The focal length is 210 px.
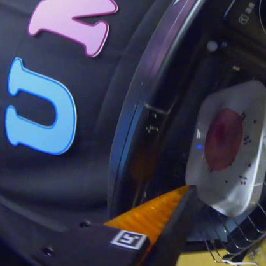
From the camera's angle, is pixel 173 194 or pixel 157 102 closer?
pixel 157 102

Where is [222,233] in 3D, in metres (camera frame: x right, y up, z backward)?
(0.097, -0.161, -0.237)

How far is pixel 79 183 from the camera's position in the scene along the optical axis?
844mm

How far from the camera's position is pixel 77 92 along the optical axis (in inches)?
26.68

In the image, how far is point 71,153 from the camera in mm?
789

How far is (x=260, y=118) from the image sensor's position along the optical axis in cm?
14.7

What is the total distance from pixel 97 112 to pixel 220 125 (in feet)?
1.792

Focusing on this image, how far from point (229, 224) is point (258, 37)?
0.821 ft

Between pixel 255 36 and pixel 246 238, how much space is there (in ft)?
0.778

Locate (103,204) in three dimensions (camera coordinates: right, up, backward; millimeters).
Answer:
(-163, -332, -835)

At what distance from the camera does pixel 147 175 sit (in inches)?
5.28

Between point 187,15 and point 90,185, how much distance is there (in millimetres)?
856

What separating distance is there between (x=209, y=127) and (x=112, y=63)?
1.573 ft

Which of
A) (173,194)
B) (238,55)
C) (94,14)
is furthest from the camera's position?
(94,14)

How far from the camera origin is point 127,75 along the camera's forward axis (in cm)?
64.2

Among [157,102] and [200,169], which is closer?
[157,102]

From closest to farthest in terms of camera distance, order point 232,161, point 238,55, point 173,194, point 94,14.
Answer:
point 238,55, point 173,194, point 232,161, point 94,14

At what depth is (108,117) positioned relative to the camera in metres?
0.715

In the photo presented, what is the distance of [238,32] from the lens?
7.6 centimetres

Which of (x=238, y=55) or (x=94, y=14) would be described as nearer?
(x=238, y=55)

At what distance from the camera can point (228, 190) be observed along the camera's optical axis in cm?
17.9

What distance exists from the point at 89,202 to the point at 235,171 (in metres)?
0.785

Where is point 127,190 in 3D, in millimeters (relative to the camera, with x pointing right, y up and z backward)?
(-7, -45, -145)
